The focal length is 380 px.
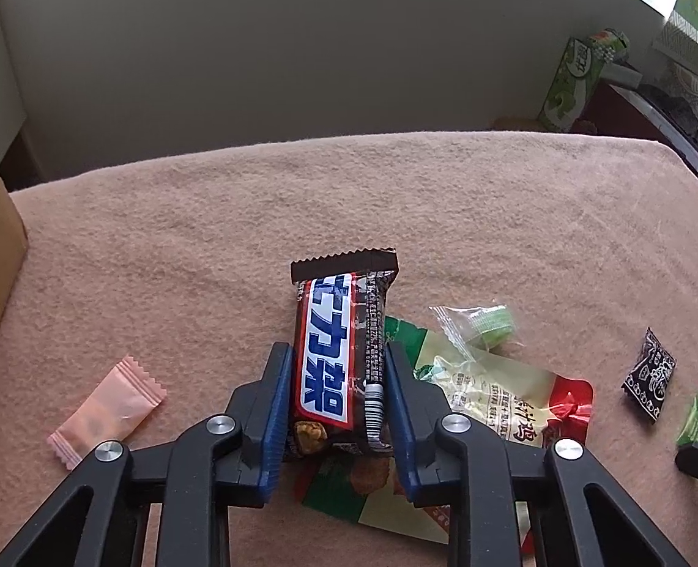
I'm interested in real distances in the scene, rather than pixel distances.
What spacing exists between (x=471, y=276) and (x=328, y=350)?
85mm

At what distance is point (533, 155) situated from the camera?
23.2 centimetres

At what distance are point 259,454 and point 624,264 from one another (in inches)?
8.66

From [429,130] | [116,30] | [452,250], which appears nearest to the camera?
[452,250]

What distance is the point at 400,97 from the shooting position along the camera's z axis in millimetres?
653

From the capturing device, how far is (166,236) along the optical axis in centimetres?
15.4

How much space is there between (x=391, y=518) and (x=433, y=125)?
0.772m

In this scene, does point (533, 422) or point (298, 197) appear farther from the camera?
point (298, 197)

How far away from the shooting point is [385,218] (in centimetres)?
17.6

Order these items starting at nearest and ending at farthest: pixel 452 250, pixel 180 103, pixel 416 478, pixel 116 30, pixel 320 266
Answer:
1. pixel 416 478
2. pixel 320 266
3. pixel 452 250
4. pixel 116 30
5. pixel 180 103

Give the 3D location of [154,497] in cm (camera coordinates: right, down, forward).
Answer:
(-4.2, 4.8, 6.5)

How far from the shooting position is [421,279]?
6.23 inches

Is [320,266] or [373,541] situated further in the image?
[320,266]

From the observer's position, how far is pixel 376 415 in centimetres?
9.8

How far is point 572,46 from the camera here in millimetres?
606

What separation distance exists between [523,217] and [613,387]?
104 mm

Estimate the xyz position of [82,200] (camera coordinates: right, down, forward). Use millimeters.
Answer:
(-140, -41, 158)

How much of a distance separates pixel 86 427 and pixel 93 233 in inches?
3.70

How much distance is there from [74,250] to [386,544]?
0.576 feet

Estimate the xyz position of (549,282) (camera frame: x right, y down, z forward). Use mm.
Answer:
(98, 1, 166)

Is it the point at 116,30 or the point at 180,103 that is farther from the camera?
the point at 180,103

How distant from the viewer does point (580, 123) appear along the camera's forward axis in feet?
2.215

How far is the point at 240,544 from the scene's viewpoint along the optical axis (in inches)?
3.63
